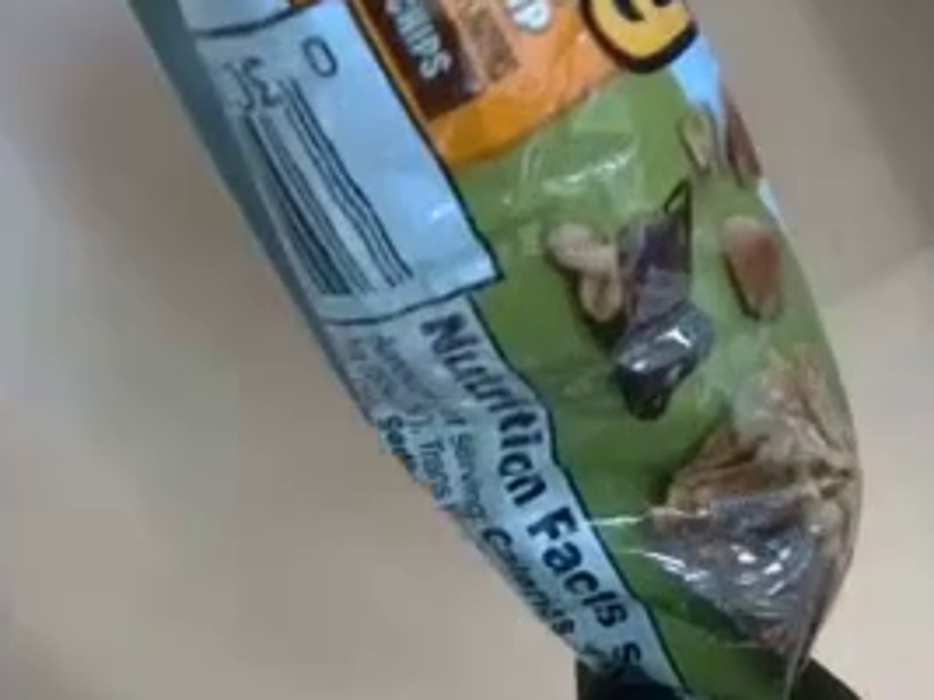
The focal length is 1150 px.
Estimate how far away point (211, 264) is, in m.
0.121
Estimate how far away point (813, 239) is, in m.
0.123
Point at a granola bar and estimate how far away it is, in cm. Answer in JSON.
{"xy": [526, 281], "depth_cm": 7.2}
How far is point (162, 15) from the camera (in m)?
0.067
